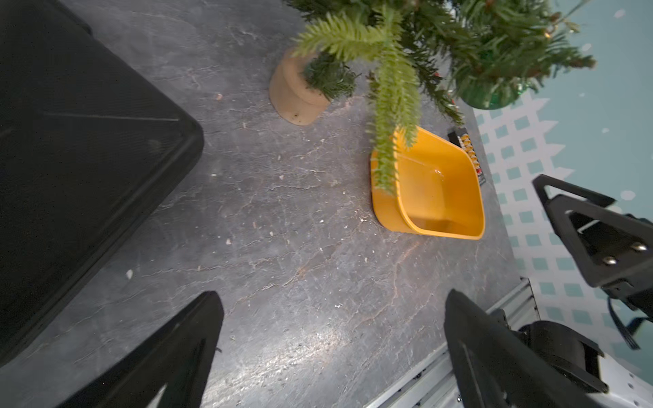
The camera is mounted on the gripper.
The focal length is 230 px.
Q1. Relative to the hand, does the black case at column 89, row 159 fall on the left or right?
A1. I'm going with left.

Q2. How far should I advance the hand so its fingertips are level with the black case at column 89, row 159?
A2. Looks like 3.0 in.

